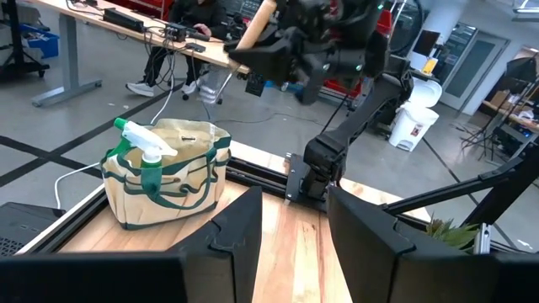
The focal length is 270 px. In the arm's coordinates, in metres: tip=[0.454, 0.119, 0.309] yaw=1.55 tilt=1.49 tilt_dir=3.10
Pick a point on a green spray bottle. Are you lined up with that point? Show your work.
Green spray bottle: at (152, 151)
Where the gripper would land if lowered straight down: below the image
Offset right in the image ≈ -0.151 m
Offset up in the image ≈ 0.269 m
Image right, in the arm's axes = (cos(yaw), sin(yaw)) = (cos(1.55), sin(1.55)) = (0.021, 1.000)
Image up, in the arm's axes = (-sin(yaw), cos(yaw)) = (-1.000, 0.021)
Move = offset right × image right + offset up × image up = -0.151 × (0.021, 1.000) + 0.269 × (-1.000, 0.021) = (-0.272, -0.145) m
Target = tip + move = (0.454, 0.119) + (-0.272, -0.145) = (0.182, -0.026) m
Distance to move = √((-0.272)² + (-0.145)²) = 0.308 m
Lined up (within 0.02 m)? 0.308 ≥ 0.02, so no
